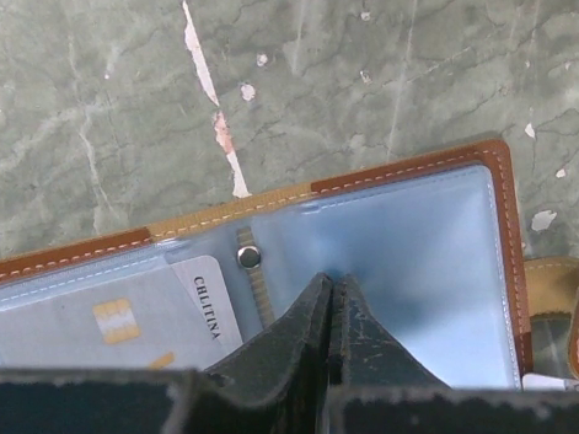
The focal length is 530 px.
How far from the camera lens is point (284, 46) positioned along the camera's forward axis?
0.447 ft

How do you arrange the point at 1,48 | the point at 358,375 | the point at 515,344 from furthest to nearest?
the point at 515,344 > the point at 1,48 > the point at 358,375

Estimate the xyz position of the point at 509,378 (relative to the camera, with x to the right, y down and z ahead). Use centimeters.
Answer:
(7.1, 5.2, 16.2)

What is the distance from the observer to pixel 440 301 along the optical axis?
0.15 metres

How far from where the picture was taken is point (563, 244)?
160 millimetres

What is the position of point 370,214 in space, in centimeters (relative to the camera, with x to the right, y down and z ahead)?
(2.3, -0.1, 14.7)

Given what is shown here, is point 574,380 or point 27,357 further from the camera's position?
point 574,380

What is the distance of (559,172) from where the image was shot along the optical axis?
153 millimetres

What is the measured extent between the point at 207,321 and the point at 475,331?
0.08m

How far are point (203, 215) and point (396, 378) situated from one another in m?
0.08

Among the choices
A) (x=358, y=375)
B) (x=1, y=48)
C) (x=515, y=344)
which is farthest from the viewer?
(x=515, y=344)

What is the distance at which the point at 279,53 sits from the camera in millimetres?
136

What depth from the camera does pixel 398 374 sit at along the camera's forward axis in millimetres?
79

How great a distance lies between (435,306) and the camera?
15.4 cm

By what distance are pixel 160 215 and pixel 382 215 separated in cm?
6.0

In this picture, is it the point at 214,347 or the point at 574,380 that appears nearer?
the point at 214,347

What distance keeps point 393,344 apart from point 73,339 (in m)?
0.09

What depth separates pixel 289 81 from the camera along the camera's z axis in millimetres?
139

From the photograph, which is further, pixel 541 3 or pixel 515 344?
pixel 515 344

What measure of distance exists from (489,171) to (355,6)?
0.06 metres

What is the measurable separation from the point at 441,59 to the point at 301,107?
0.04 metres

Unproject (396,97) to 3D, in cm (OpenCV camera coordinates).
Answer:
(2.9, -3.2, 14.2)

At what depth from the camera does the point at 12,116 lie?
13.5 centimetres
